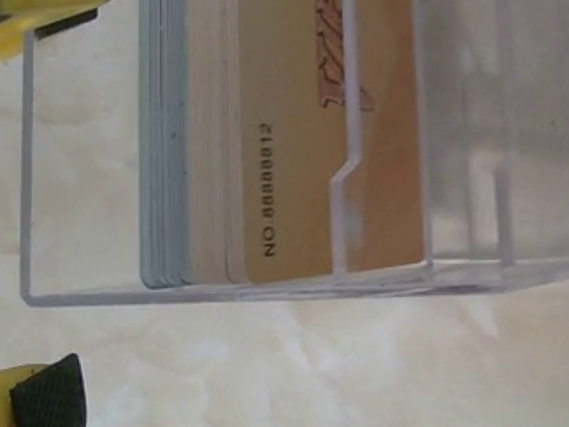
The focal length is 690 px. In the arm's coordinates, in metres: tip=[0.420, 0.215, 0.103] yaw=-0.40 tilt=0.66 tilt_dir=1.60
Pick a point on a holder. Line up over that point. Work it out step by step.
Holder: pixel (511, 60)
Spot straight below the gripper: (478, 320)
Gap right in the image ≈ 0.011 m
Gap up in the image ≈ 0.067 m
Image right, in the arm's axes = (cos(yaw), sin(yaw)) = (cos(-0.40), sin(-0.40)) = (0.921, -0.389)
Image up, in the arm's axes = (-sin(yaw), cos(yaw)) = (0.389, 0.921)
Move = gap right × image right + gap up × image up = 0.011 × (0.921, -0.389) + 0.067 × (0.389, 0.921) = (0.036, 0.057) m
Target = tip + move = (0.420, 0.215) + (0.036, 0.057) = (0.456, 0.272) m
Distance to move = √(0.036² + 0.057²) = 0.067 m
Lined up to begin with (within 0.02 m)? 0.067 ≥ 0.02, so no
